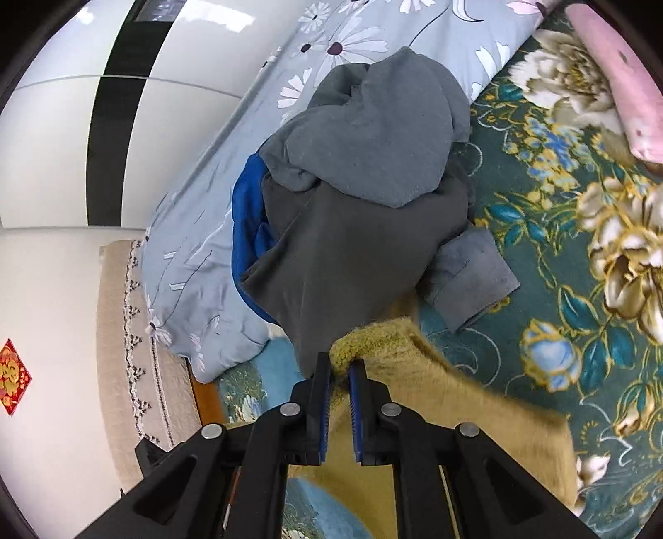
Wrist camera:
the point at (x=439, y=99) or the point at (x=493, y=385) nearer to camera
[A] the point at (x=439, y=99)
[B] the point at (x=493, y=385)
A
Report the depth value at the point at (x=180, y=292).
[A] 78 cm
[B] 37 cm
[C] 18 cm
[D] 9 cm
A
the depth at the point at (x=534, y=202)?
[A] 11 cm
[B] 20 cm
B
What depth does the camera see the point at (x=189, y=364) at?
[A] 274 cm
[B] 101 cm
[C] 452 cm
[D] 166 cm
B
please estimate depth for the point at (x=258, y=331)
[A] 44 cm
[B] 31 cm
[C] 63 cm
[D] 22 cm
C
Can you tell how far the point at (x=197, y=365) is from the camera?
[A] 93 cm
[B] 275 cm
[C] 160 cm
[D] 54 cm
A
